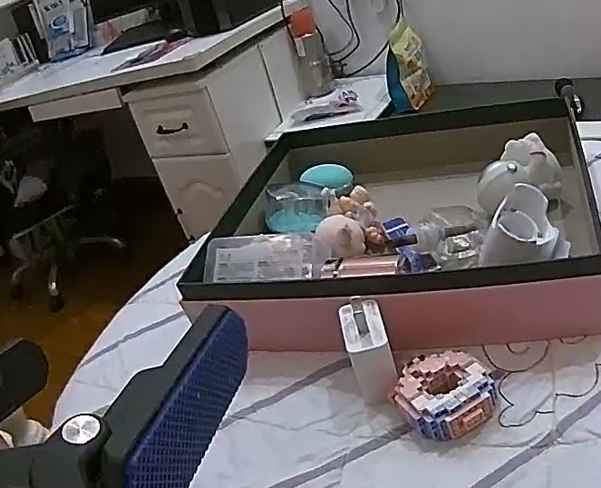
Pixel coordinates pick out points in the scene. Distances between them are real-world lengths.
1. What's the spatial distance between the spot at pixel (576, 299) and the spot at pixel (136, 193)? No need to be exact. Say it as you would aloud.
two hundred thirty-nine centimetres
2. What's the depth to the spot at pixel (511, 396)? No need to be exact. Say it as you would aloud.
twenty-eight centimetres
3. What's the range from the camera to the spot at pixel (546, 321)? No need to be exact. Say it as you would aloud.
thirty centimetres
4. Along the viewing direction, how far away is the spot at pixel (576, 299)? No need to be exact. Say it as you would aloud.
twenty-eight centimetres
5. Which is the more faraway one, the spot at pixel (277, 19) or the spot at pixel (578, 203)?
the spot at pixel (277, 19)
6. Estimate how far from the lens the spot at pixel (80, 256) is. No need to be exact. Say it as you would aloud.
two hundred twenty-one centimetres
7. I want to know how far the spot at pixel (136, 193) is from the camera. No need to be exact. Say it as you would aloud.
two hundred forty-eight centimetres
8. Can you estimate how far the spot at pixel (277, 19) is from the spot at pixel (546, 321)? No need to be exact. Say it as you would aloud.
one hundred thirty-eight centimetres
